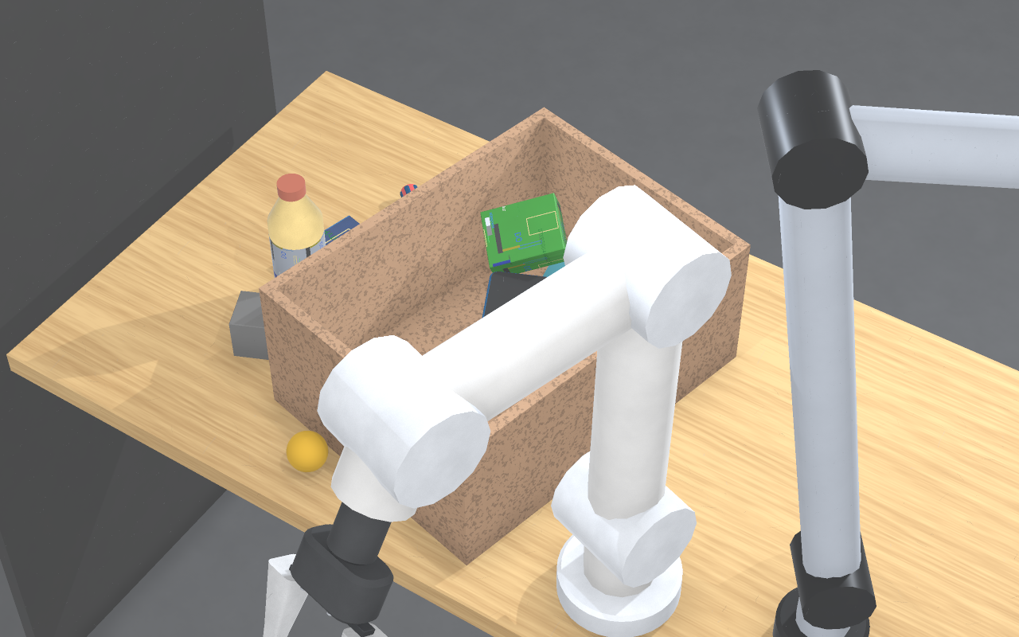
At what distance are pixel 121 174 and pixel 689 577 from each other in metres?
0.88

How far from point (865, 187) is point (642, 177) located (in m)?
1.38

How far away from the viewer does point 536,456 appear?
1.84 metres

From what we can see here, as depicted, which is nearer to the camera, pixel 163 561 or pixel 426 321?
pixel 426 321

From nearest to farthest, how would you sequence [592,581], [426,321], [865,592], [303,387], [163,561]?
[865,592]
[592,581]
[303,387]
[426,321]
[163,561]

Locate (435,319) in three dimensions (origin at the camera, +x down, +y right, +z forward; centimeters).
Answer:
(0.1, -8.1, 208.0)

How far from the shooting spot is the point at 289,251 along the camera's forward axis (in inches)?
79.34

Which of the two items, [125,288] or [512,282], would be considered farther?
[125,288]

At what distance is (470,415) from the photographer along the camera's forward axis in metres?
1.42

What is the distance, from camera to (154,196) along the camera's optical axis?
92.59 inches

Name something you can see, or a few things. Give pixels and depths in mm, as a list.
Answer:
- ball (306, 451): 1906 mm

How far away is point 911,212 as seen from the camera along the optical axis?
324.2 cm

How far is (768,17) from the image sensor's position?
142.34 inches

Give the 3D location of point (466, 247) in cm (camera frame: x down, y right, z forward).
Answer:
(-7.9, -4.8, 208.7)

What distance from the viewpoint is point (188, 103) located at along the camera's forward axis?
2334 millimetres

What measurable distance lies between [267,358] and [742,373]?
0.51 meters

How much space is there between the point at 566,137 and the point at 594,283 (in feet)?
1.96

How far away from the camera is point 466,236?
6.811 feet
